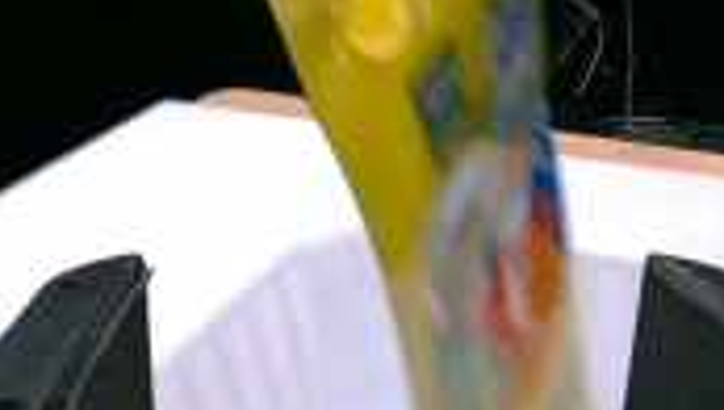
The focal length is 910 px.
closest to cam between point (27, 144) and point (654, 56)? Answer: Point (27, 144).
distance from camera to point (600, 215)? Roughly is fine. Spell it out. Answer: Forty-five centimetres.
what depth is point (613, 14) at
Roughly is fine. Spell it out. Answer: One hundred ninety-five centimetres.
please estimate depth for point (617, 18)
Roughly is fine. Spell it out. Answer: One hundred ninety-five centimetres.
Tell me the distance from the viewpoint to point (35, 198). Roughly is fine. Spell it out. Answer: Fifty-four centimetres.
Need depth of point (215, 77) from the camera. Roughly is fine. Spell it out. Answer: One hundred sixty centimetres.
